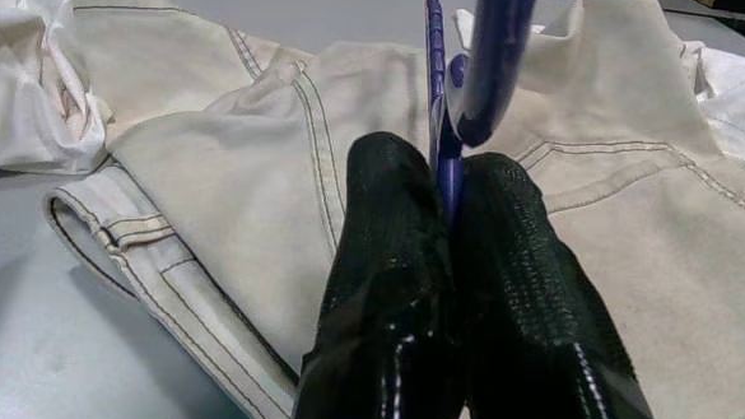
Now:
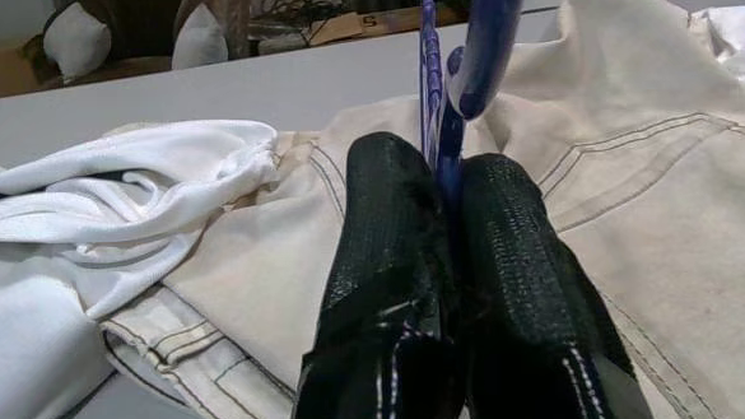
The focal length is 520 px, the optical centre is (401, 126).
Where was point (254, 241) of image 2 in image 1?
[223, 149]
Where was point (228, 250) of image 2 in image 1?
[196, 151]
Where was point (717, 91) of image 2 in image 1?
[687, 127]
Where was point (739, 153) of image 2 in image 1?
[688, 191]
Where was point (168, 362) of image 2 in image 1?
[119, 245]
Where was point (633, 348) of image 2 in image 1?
hidden
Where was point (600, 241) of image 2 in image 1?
hidden
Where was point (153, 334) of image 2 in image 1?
[107, 214]
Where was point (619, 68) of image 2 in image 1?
[608, 80]
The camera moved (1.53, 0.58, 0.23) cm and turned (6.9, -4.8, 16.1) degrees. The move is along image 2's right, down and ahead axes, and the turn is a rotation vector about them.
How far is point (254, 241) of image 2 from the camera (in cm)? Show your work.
In image 1: (223, 149)
Lens distortion: small
With the camera's turn undone = (223, 149) rotated by (-6.9, 4.8, -16.1) degrees = (289, 253)
Parallax in x = 289 - 254 = 35 px
Pixels from centre = 289 - 401 = -112 px
Depth = (focal length × move right - pixels from centre × move ahead) / parallax = (520 × 1.53 - (-112) × 0.23) / 35 = (795.6 - (-25.76)) / 35 = 821.36 / 35 = 23.5 cm
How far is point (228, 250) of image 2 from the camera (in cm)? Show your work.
In image 1: (196, 151)
Lens distortion: small
With the camera's turn undone = (196, 151) rotated by (-6.9, 4.8, -16.1) degrees = (264, 262)
Parallax in x = 264 - 228 = 36 px
Pixels from centre = 264 - 401 = -137 px
Depth = (focal length × move right - pixels from centre × move ahead) / parallax = (520 × 1.53 - (-137) × 0.23) / 36 = (795.6 - (-31.51)) / 36 = 827.11 / 36 = 23.0 cm
